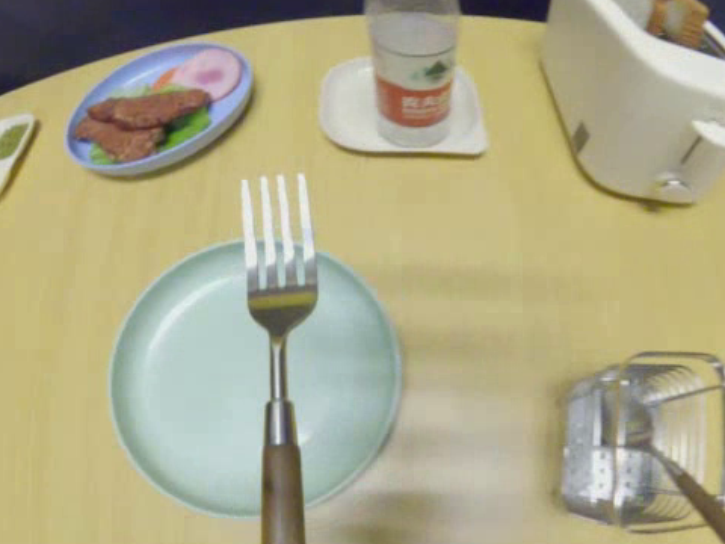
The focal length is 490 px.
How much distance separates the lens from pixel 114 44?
612 millimetres

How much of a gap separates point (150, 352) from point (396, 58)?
11.76 inches

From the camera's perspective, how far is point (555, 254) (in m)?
0.351

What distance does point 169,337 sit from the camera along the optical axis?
0.333m

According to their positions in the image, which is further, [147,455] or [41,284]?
[41,284]

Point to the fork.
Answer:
[278, 315]

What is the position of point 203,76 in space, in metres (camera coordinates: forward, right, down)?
(0.476, -0.161, -0.257)

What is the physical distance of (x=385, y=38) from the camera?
0.290 m

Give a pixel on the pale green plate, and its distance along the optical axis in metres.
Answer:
[192,392], 0.313 metres

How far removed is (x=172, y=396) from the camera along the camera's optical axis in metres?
0.312

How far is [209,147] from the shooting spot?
438 millimetres

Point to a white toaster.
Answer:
(651, 97)

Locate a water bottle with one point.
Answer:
(413, 44)

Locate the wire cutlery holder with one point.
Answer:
(651, 437)

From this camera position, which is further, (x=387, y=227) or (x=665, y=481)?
(x=387, y=227)

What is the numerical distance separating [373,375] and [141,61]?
49.9cm

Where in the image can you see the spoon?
(713, 513)

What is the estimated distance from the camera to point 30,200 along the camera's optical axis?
1.441 feet

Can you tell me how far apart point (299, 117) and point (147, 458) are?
36.7cm

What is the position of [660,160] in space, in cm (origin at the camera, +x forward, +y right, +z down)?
(30.4, 22.3, -10.9)

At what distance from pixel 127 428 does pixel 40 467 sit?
10.6cm

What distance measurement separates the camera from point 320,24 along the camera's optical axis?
0.536 metres

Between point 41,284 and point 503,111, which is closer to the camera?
point 41,284
